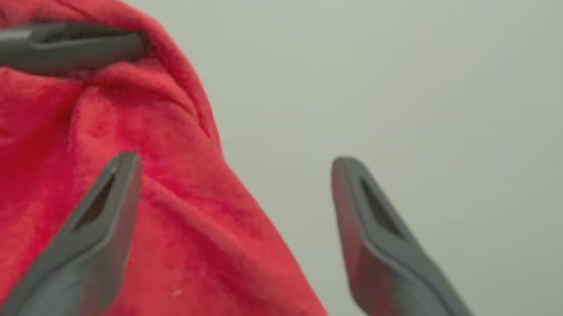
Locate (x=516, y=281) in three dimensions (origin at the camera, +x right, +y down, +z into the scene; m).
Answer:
(0.290, 0.153, 0.623)

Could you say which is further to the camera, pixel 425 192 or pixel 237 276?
pixel 425 192

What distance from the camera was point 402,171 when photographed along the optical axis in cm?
64.5

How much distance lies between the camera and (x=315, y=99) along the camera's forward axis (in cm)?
66.8

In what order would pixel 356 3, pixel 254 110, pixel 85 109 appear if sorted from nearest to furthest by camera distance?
pixel 85 109 < pixel 356 3 < pixel 254 110

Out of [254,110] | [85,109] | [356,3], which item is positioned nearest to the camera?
[85,109]

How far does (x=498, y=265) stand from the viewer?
627 mm

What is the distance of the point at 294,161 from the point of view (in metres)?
0.70

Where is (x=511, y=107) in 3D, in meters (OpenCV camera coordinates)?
(0.263, -0.058, 0.574)

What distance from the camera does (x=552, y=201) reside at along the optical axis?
1.913 ft

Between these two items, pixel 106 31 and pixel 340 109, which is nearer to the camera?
pixel 106 31

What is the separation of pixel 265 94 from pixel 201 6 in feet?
0.53

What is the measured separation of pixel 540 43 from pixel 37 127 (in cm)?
56.5

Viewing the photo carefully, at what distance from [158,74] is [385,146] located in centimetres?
55.5

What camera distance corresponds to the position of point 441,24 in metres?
0.58

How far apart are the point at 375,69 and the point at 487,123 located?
0.15m

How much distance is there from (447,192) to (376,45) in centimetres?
20.6

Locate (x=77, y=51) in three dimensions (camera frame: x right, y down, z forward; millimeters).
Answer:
(-49, -25, 111)

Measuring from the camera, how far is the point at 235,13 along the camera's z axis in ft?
2.24

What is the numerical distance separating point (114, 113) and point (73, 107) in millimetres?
11

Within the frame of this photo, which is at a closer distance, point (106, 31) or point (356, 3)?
point (106, 31)

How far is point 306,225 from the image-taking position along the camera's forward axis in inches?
28.51

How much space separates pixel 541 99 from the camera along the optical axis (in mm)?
559
